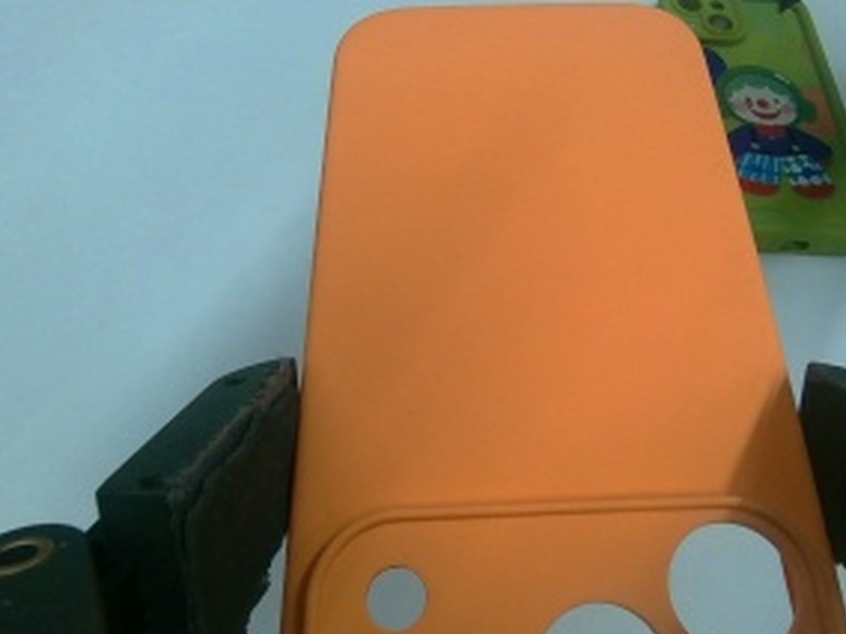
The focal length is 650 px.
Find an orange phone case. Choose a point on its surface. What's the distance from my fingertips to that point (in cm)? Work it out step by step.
Where the fingertips would meet: pixel (546, 400), depth ≈ 11.4 cm
Orange phone case: pixel (549, 418), depth ≈ 8.5 cm
Ahead = object depth − fingertip depth = 8.5 − 11.4 = -2.9 cm
Right of the fingertips ≈ -0.2 cm
Down from the fingertips ≈ 0.1 cm
Straight-line distance = √(ahead² + right² + down²) = √((-2.9)² + (-0.2)² + 0.1²) = 2.9 cm
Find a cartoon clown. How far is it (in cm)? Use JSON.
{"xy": [778, 153], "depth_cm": 27.0}
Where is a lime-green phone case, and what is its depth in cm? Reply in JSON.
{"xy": [808, 191], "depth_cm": 26.2}
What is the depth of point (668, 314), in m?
0.092
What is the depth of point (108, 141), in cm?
25.7
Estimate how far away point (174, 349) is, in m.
0.219
